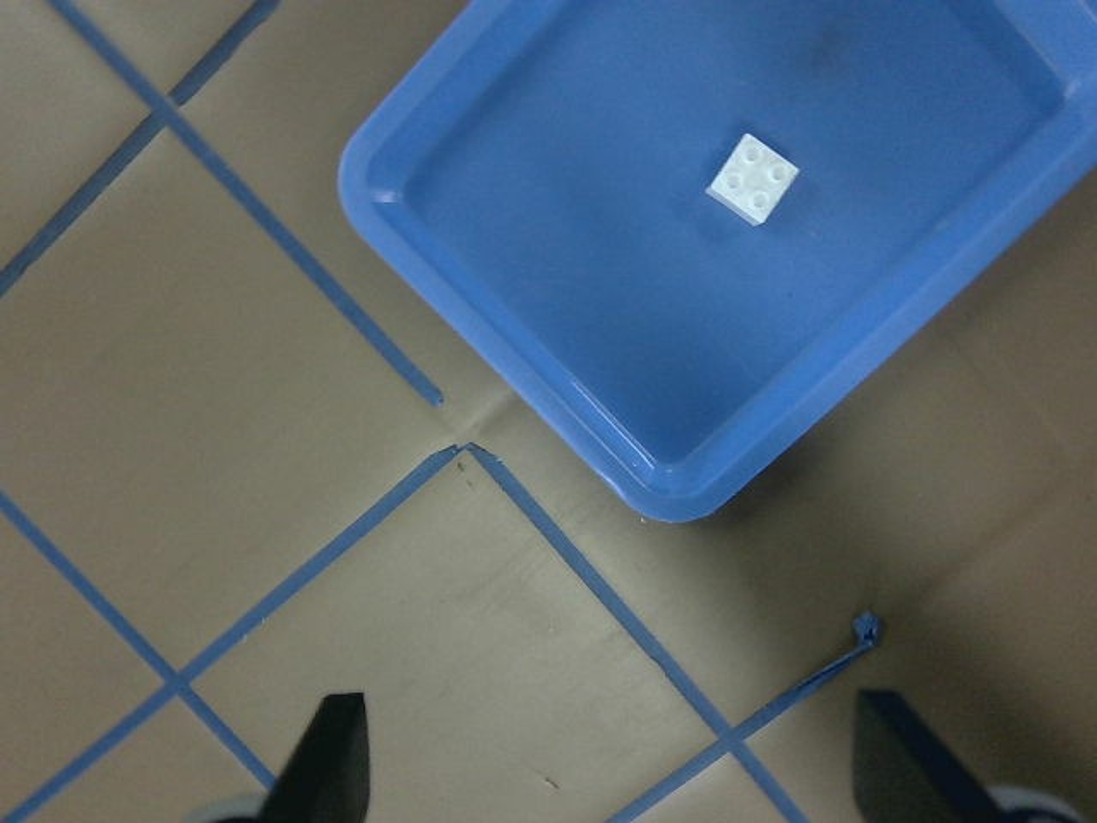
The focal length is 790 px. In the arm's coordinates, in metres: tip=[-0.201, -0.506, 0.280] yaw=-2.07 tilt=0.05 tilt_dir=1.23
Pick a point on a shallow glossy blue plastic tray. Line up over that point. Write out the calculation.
Shallow glossy blue plastic tray: at (527, 179)
Going straight down, the gripper lands at: (605, 463)
Offset right in the picture ≈ -0.040 m
Offset up in the picture ≈ 0.151 m
Picture right, in the arm's axes = (cos(yaw), sin(yaw)) = (cos(-2.07), sin(-2.07)) = (-0.479, -0.878)
Picture up, in the arm's axes = (-sin(yaw), cos(yaw)) = (0.878, -0.479)
Move = offset right × picture right + offset up × picture up = -0.040 × (-0.479, -0.878) + 0.151 × (0.878, -0.479) = (0.152, -0.037) m
Target = tip + move = (-0.201, -0.506) + (0.152, -0.037) = (-0.049, -0.543) m
Length of the move = √(0.152² + (-0.037)²) = 0.156 m
Lined up before moving (within 0.02 m)? 0.156 ≥ 0.02, so no
